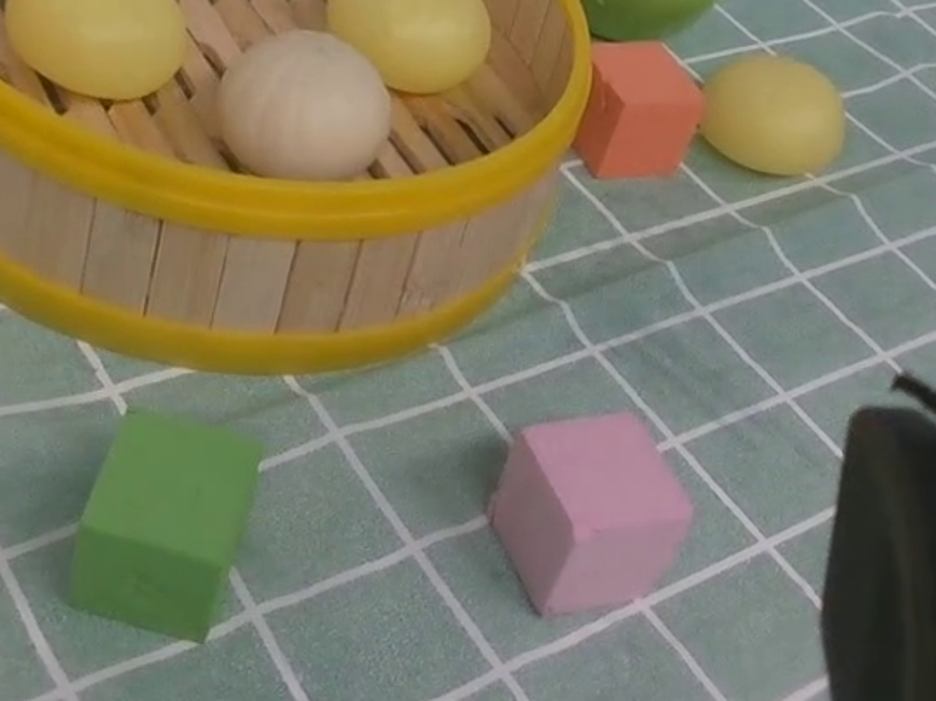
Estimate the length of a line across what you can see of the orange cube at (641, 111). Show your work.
Actual size ~ 5.0 cm
Endpoints: (629, 178), (655, 41)
Apparent size = sqrt((655 - 629)**2 + (178 - 41)**2) = 139 px
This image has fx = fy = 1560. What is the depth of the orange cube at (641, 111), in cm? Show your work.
Depth = focal length * actual size / apparent size = 1560 * 5.0 / 139 = 56.1 cm
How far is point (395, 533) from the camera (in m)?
0.403
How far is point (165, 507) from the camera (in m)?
0.350
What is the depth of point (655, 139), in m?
0.550
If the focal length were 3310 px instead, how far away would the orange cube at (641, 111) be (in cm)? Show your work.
Depth = focal length * actual size / apparent size = 3310 * 5.0 / 139 = 119.1 cm
